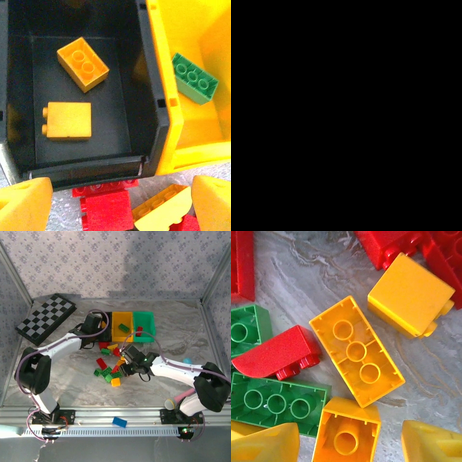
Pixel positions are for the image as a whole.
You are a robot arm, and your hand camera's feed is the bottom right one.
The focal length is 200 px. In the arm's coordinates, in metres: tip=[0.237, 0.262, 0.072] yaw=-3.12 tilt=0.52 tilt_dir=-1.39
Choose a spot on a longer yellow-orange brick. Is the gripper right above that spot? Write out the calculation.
Longer yellow-orange brick: pixel (357, 350)
Where the gripper would land: (353, 422)
Gap right in the image ~ 0.003 m
Gap up in the image ~ 0.040 m
Image right, in the arm's axes = (cos(yaw), sin(yaw)) = (cos(-3.12), sin(-3.12)) = (-1.000, -0.022)
Image up, in the arm's axes = (-sin(yaw), cos(yaw)) = (0.022, -1.000)
Move = gap right * image right + gap up * image up = 0.003 * (-1.000, -0.022) + 0.040 * (0.022, -1.000) = (-0.002, -0.040) m
New position = tip + move = (0.237, 0.262) + (-0.002, -0.040) = (0.235, 0.222) m
Length of the move = sqrt((-0.002)**2 + (-0.040)**2) = 0.040 m
Lined up (within 0.02 m)? 0.040 >= 0.02, so no
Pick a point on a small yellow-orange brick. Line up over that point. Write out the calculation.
Small yellow-orange brick: pixel (346, 443)
Where the gripper would land: (353, 422)
Gap right in the image ~ -0.004 m
Gap up in the image ~ -0.014 m
Image right, in the arm's axes = (cos(yaw), sin(yaw)) = (cos(-3.12), sin(-3.12)) = (-1.000, -0.022)
Image up, in the arm's axes = (-sin(yaw), cos(yaw)) = (0.022, -1.000)
Move = gap right * image right + gap up * image up = -0.004 * (-1.000, -0.022) + (-0.014) * (0.022, -1.000) = (0.004, 0.014) m
New position = tip + move = (0.237, 0.262) + (0.004, 0.014) = (0.241, 0.276) m
Length of the move = sqrt(0.004**2 + 0.014**2) = 0.015 m
Lined up to begin with (within 0.02 m)? 0.015 < 0.02, so yes
